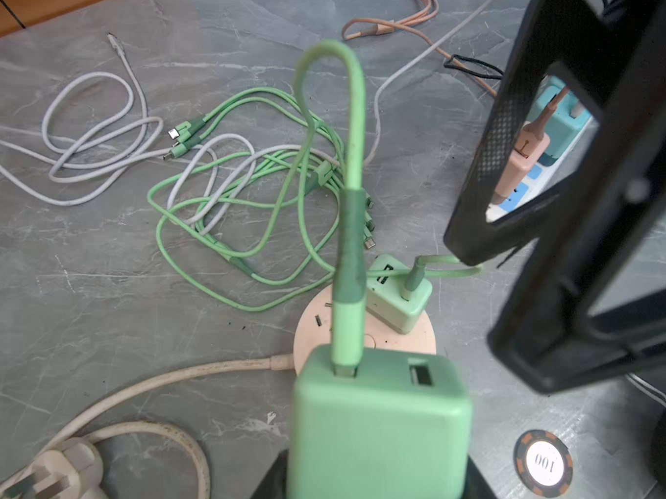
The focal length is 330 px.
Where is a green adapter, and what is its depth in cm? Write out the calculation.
Location: (382, 427)
Endpoints: (290, 455), (465, 469)
Span in pixels = √((465 - 290)² + (469 - 455)²) = 176 px
Actual span ≈ 3.8 cm
Depth = focal length × actual span / span in pixels = 330 × 3.8 / 176 = 7.1 cm
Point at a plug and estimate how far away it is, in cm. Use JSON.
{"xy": [398, 301], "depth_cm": 19.6}
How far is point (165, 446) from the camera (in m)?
0.230
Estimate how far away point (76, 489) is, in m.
0.200
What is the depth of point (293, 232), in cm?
29.4
